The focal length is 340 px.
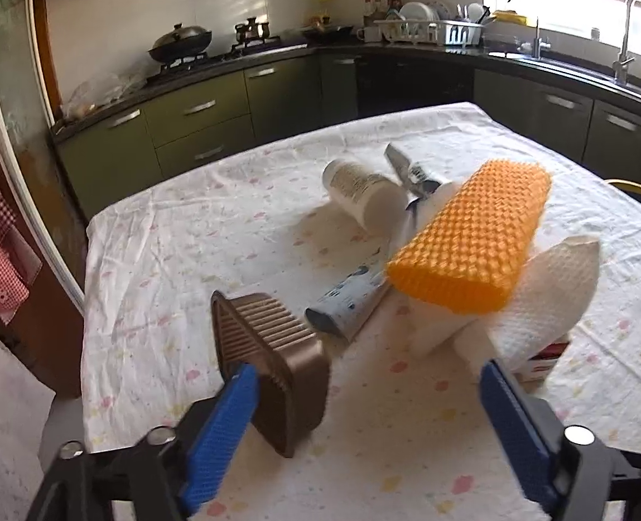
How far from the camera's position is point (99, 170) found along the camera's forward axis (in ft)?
3.856

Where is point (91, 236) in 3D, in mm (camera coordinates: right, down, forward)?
(-267, -31, 333)

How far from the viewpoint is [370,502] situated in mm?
127

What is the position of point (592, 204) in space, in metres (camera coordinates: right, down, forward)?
(0.295, -0.067, 0.288)

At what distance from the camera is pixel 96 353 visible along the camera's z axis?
217 millimetres

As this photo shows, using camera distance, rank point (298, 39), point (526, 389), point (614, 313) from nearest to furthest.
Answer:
point (526, 389)
point (614, 313)
point (298, 39)

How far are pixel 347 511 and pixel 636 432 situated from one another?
16.8 centimetres

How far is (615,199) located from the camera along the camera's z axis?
0.295 metres

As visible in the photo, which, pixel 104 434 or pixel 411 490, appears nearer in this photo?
pixel 411 490

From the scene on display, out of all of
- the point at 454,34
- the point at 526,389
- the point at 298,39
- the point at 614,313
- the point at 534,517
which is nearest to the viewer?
the point at 534,517

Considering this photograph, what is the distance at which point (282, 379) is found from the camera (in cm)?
12.2

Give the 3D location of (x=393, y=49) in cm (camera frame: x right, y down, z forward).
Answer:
(24.8, -80.7, 110.6)

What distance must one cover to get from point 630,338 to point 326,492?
22.1cm

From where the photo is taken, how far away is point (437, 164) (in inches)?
14.96

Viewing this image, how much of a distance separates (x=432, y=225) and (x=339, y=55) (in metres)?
1.473

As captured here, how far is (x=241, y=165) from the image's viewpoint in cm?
39.5

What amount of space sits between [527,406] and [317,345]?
0.281 feet

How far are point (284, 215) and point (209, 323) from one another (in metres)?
0.137

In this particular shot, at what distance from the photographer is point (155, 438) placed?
6.9 cm

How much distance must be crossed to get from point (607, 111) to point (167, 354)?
101.1cm

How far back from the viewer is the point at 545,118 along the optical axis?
2.493 ft

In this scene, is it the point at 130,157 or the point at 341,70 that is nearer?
the point at 130,157

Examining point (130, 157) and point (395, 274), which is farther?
point (130, 157)
